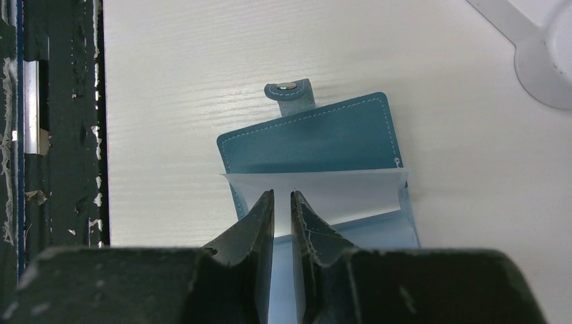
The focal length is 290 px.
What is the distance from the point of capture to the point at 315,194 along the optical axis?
176 millimetres

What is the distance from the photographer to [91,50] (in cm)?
21.1

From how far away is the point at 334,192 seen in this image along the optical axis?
173mm

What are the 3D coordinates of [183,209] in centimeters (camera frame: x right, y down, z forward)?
(-6.7, 3.1, 19.5)

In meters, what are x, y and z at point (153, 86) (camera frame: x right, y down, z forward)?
(-0.092, -0.054, 0.204)

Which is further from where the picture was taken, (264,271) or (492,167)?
(492,167)

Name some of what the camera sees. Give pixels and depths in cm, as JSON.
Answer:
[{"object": "teal card holder", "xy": [324, 138], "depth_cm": 17.3}]

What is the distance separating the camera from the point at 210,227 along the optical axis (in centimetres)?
19.2

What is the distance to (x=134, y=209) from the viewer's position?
199mm

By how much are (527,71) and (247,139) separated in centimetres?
16.3

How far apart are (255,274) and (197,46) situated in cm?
18.0

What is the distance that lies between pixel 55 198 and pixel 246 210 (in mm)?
141

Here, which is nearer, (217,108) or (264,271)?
(264,271)

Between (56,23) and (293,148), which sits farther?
(56,23)

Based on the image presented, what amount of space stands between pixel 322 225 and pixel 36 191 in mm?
219

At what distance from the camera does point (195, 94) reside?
0.654 ft

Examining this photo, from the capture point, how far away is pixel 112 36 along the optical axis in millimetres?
210

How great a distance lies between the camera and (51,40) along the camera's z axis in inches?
8.46
